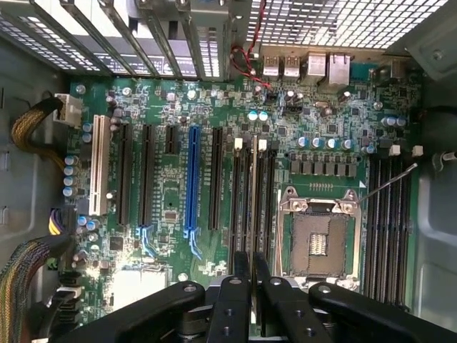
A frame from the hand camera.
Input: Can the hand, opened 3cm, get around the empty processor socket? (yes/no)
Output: No
